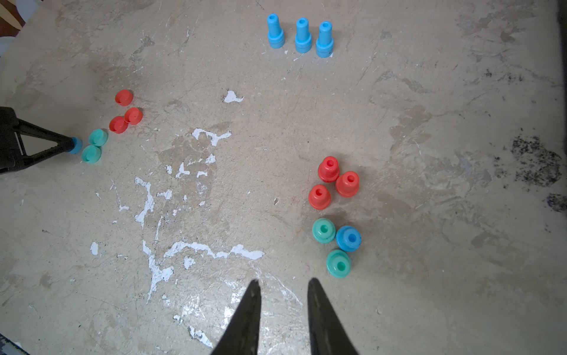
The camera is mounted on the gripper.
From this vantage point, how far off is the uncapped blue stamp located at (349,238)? Roughly 201 mm
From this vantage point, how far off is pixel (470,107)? Roughly 252 mm
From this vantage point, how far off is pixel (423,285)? Roughly 206 mm
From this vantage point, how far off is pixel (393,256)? Roughly 217 mm
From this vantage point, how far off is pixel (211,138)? Roughly 293 mm
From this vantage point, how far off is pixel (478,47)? Roughly 274 mm
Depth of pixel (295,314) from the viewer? Roughly 215 mm
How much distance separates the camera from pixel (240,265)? Roughly 238 mm
